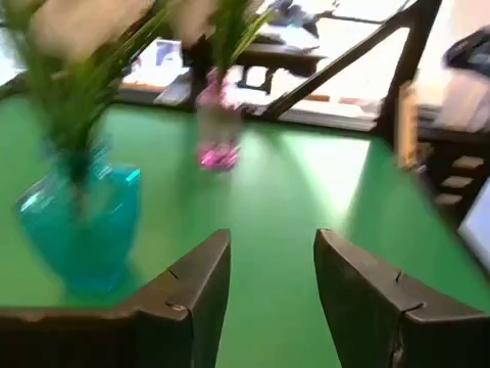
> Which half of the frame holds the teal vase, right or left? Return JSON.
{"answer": "left"}
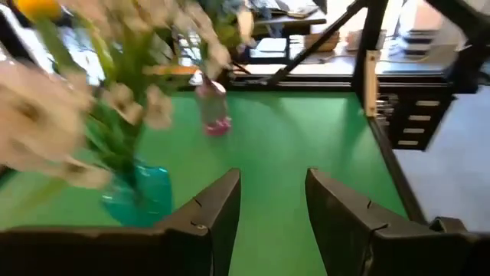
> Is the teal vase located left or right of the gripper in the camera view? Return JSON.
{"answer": "left"}
